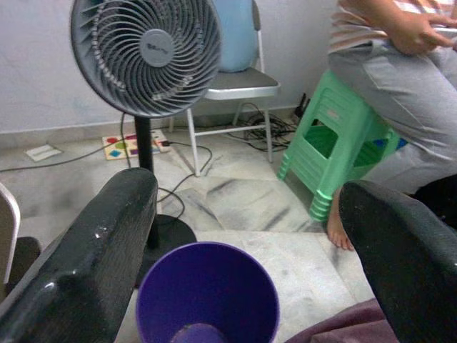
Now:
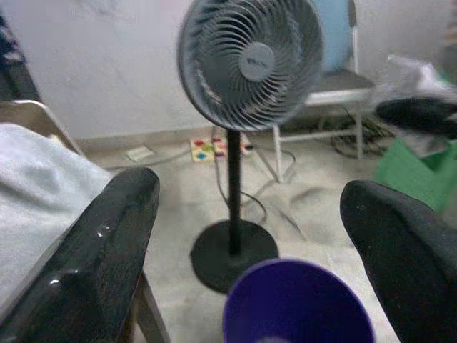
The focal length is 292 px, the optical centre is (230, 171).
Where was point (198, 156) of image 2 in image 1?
[111, 153]
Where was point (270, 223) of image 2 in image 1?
[189, 215]
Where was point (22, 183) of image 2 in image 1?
out of view
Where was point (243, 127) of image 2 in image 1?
[149, 113]
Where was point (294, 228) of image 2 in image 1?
[212, 218]
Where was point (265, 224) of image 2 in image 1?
[183, 216]
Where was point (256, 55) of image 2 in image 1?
[156, 41]
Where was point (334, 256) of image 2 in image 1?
[249, 240]
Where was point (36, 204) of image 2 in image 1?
out of view
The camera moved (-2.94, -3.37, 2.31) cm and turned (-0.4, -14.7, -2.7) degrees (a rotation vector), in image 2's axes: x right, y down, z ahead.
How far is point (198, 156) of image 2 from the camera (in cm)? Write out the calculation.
Match in image 1: (111, 153)
Lens distortion: small
Without the rotation = (111, 153) rotated by (0.4, 14.7, 2.7) degrees = (193, 149)
Disparity in y = 149 - 156 = -7 px, too small to triangulate
Depth by eye ~ 140.0 cm
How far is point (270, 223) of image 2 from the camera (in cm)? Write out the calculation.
Match in image 1: (189, 215)
Lens distortion: small
Without the rotation = (189, 215) rotated by (0.4, 14.7, 2.7) degrees = (262, 213)
Disparity in y = 213 - 223 = -10 px
Pixels from centre = 213 - 171 = 42 px
Depth = (focal length * move down - pixels from centre * move ahead) / disparity = (292 * (-3.37) - 42 * 2.31) / (-10) = (-984.04 - 97.02) / (-10) = -1081.06 / (-10) = 108.1 cm
